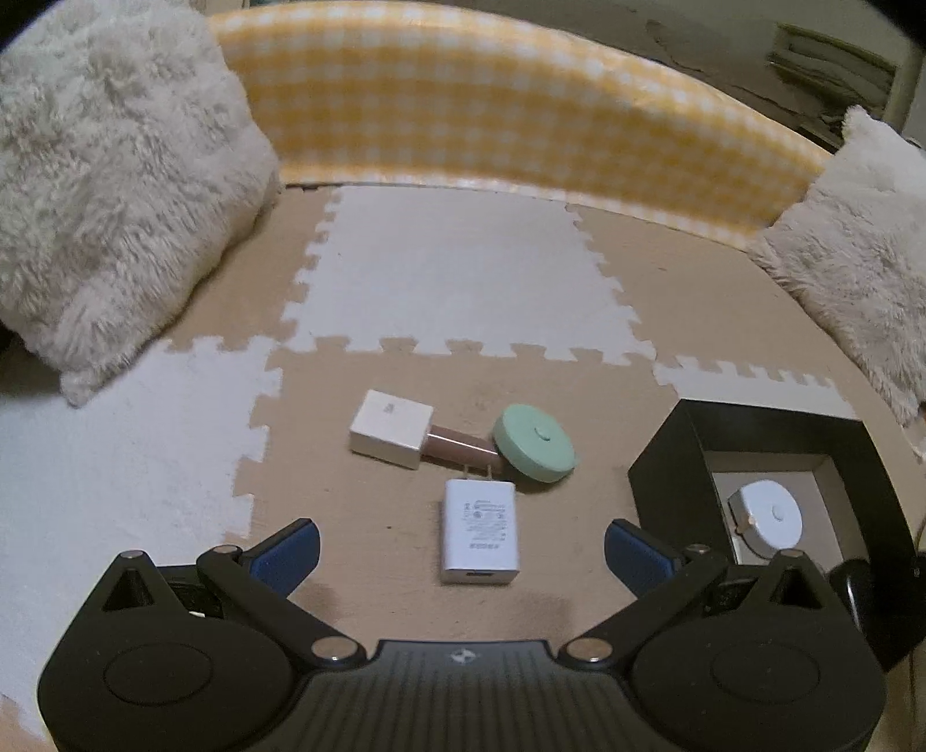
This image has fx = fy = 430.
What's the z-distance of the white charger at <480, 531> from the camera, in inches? 7.7 inches.
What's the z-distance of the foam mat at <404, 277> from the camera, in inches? 13.7 inches.
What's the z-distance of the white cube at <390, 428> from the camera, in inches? 9.0 inches.
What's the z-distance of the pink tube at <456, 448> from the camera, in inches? 9.2 inches.
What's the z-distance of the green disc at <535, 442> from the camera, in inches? 9.0 inches.
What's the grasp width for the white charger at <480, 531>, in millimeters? 36 millimeters.
